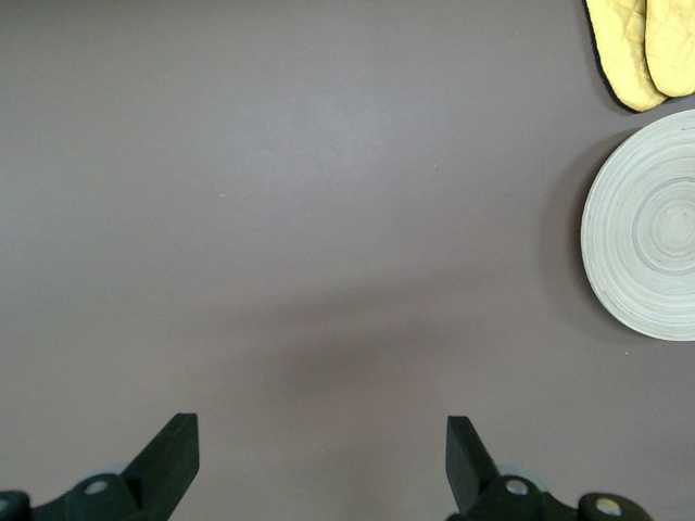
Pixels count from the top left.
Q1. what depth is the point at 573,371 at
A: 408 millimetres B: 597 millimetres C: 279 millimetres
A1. B

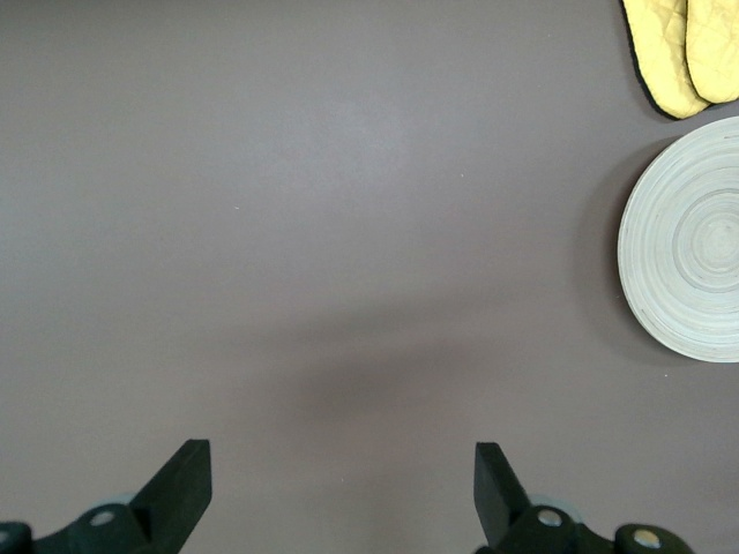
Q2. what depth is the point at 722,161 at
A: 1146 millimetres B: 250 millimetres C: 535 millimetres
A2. C

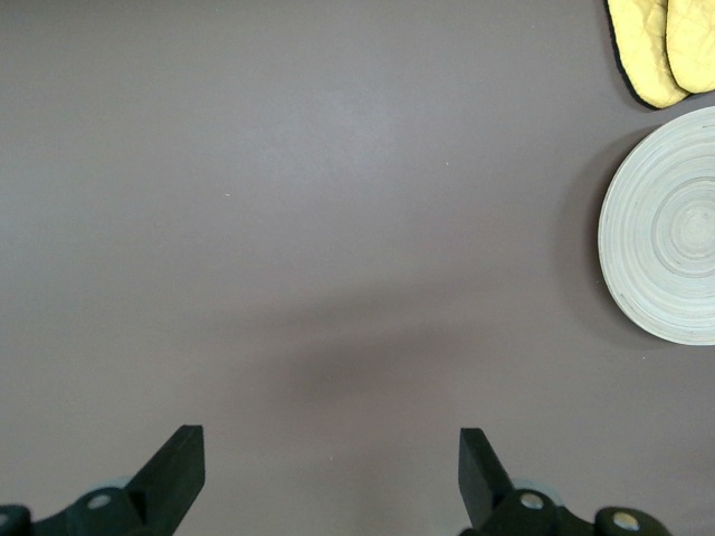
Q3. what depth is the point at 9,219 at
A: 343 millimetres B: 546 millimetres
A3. B

